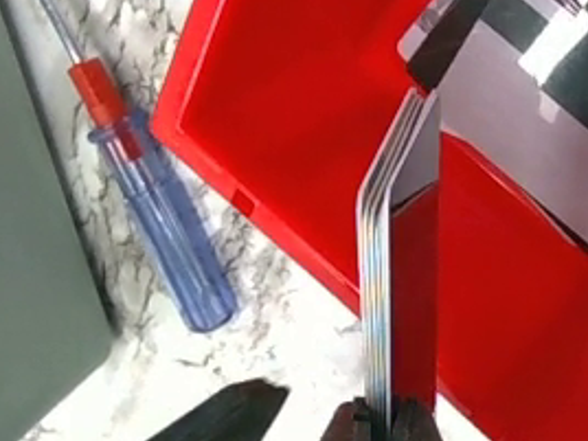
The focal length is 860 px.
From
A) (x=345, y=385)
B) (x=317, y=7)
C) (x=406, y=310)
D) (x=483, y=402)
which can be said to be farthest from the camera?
(x=345, y=385)

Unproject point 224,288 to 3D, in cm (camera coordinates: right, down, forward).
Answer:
(-2.9, 3.0, 38.2)

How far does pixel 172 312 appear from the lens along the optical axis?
41.9cm

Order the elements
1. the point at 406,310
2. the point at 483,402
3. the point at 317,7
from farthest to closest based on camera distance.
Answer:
1. the point at 317,7
2. the point at 483,402
3. the point at 406,310

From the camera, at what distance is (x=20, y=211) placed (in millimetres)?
397

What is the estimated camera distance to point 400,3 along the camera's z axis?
0.885ft

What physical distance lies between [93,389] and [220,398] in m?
0.331

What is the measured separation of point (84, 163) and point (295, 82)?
173 mm

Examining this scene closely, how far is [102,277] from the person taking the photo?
44.1 cm

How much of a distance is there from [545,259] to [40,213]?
238 millimetres

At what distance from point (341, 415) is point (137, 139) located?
24.4cm

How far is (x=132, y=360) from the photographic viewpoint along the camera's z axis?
0.459 m

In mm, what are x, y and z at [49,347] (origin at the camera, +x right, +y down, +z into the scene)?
(-111, 59, 411)

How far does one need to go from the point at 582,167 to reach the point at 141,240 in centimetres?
22.3

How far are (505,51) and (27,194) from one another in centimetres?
23.4

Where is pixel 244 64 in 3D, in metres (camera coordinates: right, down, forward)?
(-0.012, -0.041, 0.240)

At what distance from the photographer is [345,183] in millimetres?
250

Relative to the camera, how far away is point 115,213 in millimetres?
411

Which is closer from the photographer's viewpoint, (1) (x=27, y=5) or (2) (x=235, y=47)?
(2) (x=235, y=47)

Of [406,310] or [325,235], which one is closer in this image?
[406,310]

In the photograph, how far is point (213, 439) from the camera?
0.184 metres

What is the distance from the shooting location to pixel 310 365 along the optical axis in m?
0.375

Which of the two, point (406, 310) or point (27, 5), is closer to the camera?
point (406, 310)
